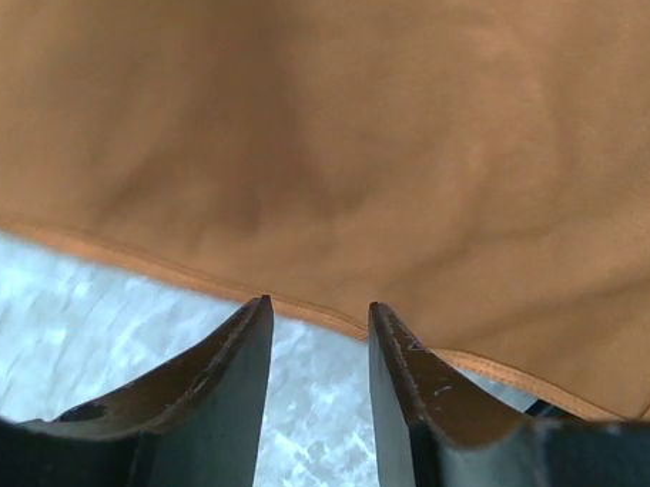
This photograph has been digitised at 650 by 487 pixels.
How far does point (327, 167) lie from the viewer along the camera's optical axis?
16.5 cm

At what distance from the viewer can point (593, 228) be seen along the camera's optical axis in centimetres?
19.7

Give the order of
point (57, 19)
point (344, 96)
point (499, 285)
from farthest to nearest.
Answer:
1. point (499, 285)
2. point (344, 96)
3. point (57, 19)

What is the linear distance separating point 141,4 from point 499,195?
0.119 meters

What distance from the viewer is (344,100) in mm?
155

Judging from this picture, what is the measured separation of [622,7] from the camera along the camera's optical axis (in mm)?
156

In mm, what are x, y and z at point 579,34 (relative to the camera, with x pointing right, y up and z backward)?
(73, 60, -158)

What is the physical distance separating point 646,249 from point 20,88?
0.696 feet

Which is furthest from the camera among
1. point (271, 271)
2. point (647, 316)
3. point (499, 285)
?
point (647, 316)

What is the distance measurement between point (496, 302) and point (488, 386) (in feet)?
0.150

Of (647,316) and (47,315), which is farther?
(647,316)

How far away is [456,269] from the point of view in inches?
7.64

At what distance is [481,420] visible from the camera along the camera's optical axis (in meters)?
0.073

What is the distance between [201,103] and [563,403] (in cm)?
19.6

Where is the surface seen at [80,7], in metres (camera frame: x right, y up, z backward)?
(-0.057, 0.055, -0.131)

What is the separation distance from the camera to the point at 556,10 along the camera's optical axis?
0.501 ft

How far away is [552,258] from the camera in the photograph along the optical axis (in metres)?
0.200

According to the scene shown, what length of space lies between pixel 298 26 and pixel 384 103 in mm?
32

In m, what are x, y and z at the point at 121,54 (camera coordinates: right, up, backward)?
(-0.050, 0.046, -0.138)

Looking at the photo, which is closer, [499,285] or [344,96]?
[344,96]

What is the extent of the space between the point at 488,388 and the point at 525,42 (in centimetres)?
14.1

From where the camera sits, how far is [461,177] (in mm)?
175

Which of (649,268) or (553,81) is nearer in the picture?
(553,81)
